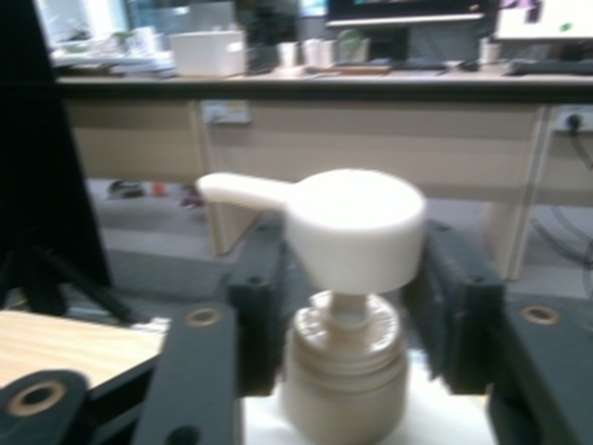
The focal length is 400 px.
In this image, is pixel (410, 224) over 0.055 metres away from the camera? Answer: yep
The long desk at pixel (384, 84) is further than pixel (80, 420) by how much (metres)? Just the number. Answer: 0.802
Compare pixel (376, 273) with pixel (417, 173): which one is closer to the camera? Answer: pixel (376, 273)
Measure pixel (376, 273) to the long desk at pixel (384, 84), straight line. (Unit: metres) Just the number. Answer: 0.851
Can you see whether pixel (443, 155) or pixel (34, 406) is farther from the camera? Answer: pixel (443, 155)
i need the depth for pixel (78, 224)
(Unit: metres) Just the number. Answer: 1.341
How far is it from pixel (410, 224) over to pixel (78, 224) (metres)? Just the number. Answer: 1.457
